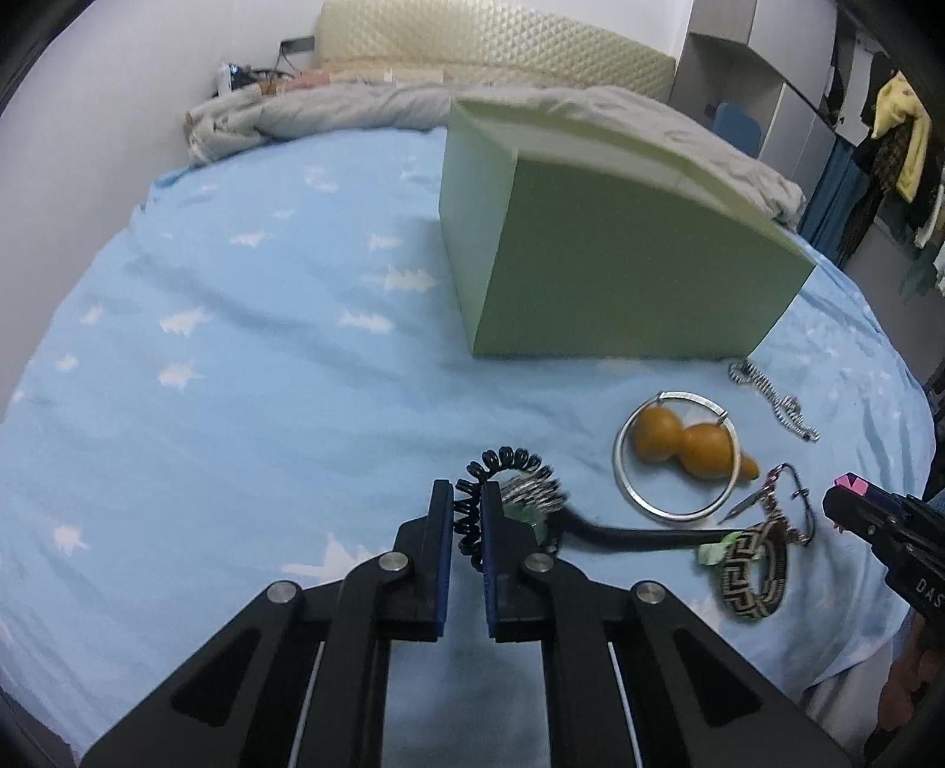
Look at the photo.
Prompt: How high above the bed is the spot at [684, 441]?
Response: 1.7 cm

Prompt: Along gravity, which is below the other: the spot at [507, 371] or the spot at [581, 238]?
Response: the spot at [507, 371]

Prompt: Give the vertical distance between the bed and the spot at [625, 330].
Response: 2.3 cm

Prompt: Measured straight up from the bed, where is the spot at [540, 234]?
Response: 7.5 cm

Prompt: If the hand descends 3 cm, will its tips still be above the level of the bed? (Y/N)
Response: N

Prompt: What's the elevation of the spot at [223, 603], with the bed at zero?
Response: 0.0 cm

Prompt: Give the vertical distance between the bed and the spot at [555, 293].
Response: 4.5 cm

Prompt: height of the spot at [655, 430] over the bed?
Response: 1.9 cm

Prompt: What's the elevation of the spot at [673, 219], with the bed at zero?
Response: 9.4 cm

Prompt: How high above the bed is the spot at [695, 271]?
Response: 6.8 cm

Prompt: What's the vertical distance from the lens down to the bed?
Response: 13.9 cm

